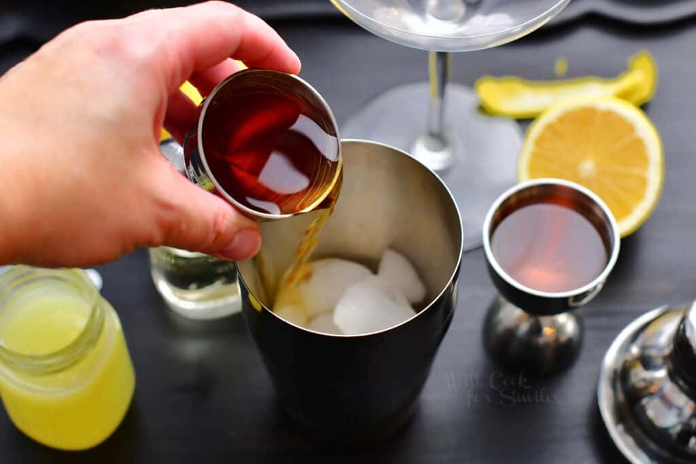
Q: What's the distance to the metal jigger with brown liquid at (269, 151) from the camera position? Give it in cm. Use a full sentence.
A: In camera coordinates, the metal jigger with brown liquid at (269, 151) has a depth of 39.6 cm.
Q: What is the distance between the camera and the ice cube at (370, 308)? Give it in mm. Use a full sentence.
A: The ice cube at (370, 308) is at a depth of 425 mm.
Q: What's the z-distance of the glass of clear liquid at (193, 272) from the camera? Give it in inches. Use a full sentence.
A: The glass of clear liquid at (193, 272) lies at roughly 17.9 in from the camera.
